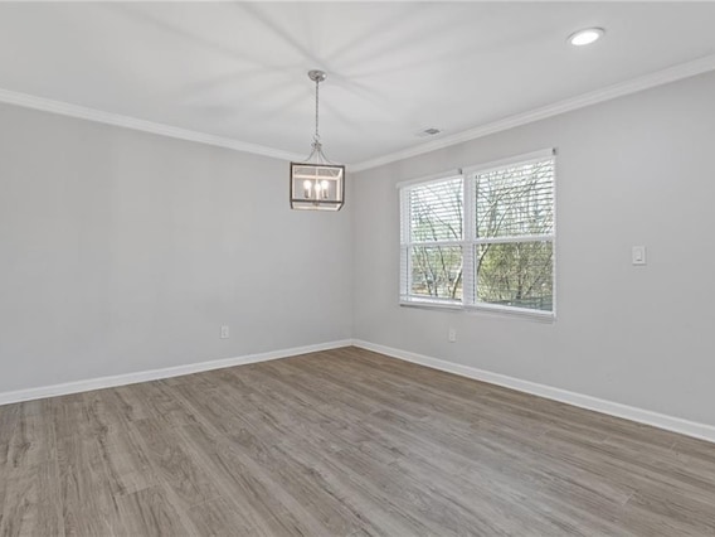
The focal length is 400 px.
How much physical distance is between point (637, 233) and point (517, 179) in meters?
1.15

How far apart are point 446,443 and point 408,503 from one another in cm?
72

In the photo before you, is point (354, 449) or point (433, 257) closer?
point (354, 449)

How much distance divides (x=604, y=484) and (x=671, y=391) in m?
1.14

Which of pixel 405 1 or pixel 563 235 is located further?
pixel 563 235

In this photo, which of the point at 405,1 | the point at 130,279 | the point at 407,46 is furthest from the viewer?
the point at 130,279

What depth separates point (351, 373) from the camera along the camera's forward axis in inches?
165

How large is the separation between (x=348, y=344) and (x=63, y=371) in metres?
3.13

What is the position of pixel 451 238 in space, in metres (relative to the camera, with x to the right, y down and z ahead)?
(1.04, -0.32, 4.32)

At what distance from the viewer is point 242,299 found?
15.1 ft

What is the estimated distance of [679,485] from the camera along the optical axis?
2031mm

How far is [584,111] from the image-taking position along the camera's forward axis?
124 inches

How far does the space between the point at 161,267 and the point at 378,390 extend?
248 centimetres

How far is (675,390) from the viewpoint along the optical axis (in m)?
2.68

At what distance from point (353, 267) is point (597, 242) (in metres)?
3.18

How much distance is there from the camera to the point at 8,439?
2.69 meters

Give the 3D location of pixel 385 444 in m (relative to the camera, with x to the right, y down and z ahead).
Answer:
(0.19, 1.15, 2.58)

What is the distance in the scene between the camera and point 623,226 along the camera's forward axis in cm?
294

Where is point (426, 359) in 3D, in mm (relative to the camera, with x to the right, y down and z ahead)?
(787, 1042, 4496)

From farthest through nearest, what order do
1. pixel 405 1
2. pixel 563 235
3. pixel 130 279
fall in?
pixel 130 279 > pixel 563 235 > pixel 405 1

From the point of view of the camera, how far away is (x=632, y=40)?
7.78 ft

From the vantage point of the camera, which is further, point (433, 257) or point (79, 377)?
point (433, 257)

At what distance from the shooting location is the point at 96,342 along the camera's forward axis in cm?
372
